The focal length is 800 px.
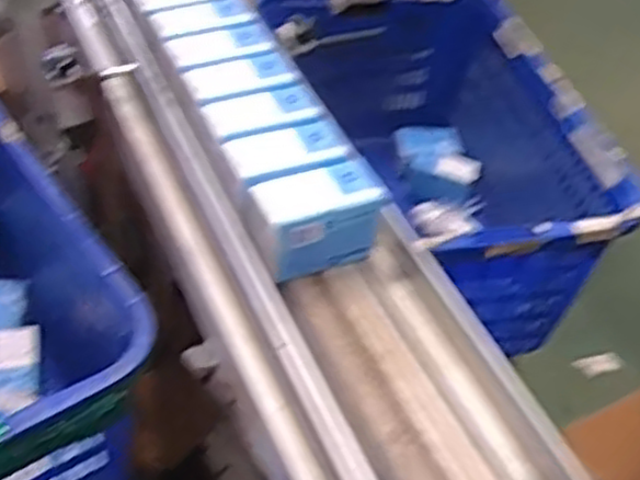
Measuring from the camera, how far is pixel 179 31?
0.964 m

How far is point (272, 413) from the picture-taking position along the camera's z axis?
700 mm

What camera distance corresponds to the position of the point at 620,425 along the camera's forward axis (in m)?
0.743

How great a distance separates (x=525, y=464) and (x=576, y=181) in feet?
2.355

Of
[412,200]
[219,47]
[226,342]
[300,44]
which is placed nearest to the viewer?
[226,342]

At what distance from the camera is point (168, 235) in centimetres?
92.6

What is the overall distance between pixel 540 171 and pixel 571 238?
0.359m

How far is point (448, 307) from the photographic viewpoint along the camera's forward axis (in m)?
0.784

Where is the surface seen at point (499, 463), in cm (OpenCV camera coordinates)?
(15.1, 18.8, 69.0)

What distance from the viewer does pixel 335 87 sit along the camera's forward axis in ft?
5.447

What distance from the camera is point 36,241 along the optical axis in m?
1.274

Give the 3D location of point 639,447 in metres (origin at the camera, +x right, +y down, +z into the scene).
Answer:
(0.290, 0.189, 0.750)

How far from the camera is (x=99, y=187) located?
1.129m

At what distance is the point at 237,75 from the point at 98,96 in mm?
234

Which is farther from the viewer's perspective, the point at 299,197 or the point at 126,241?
the point at 126,241

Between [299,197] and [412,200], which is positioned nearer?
[299,197]

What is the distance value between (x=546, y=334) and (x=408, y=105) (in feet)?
2.023

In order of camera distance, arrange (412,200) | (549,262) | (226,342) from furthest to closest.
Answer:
1. (412,200)
2. (549,262)
3. (226,342)

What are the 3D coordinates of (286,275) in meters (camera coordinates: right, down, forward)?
(-0.034, 0.035, 0.798)

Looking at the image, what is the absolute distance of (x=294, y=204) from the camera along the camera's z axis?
0.760 meters

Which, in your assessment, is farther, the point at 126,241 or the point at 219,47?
the point at 126,241

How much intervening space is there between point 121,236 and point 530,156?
0.769 metres

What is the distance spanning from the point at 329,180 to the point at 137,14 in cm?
41.3
